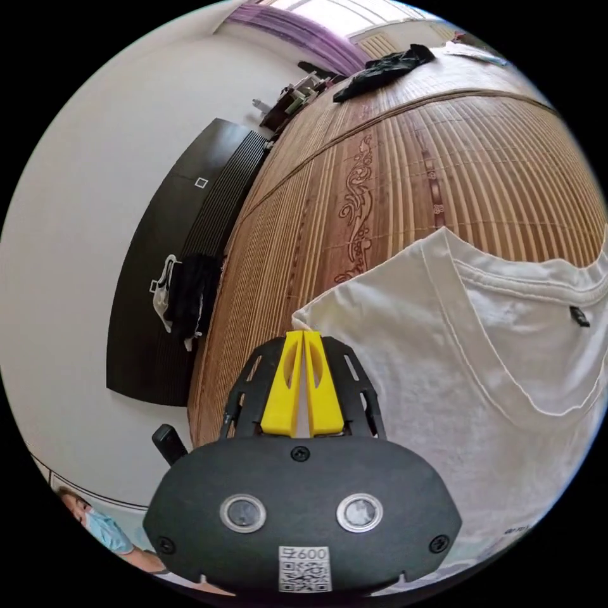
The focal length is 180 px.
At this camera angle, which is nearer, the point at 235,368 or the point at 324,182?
the point at 324,182

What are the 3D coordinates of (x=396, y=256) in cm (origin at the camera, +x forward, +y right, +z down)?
(13.3, 8.0, -4.6)

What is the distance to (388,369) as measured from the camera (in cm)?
12.8

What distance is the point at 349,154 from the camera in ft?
0.730

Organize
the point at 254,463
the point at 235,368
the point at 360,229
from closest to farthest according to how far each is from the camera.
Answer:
the point at 254,463 < the point at 360,229 < the point at 235,368

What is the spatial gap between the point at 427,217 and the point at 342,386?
0.513ft

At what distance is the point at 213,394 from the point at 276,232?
0.461 m

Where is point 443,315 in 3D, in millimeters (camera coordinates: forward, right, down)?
(102, 99, 3)

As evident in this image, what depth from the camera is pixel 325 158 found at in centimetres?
27.6

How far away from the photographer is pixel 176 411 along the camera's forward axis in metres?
0.913

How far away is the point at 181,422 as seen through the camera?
925 millimetres

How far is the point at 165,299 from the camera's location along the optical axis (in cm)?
55.5

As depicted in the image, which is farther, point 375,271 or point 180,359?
point 180,359

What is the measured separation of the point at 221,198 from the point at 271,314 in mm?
1100

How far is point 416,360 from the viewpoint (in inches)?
4.46

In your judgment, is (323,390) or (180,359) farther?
(180,359)

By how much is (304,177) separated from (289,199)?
2.32 inches

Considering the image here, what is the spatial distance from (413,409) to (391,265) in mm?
115

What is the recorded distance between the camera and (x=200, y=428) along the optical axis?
1.716 ft

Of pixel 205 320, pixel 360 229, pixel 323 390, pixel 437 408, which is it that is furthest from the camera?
pixel 205 320

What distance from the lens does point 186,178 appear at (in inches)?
32.85

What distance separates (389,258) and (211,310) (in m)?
0.676

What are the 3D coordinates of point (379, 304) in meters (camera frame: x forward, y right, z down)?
(0.145, 0.067, -0.006)
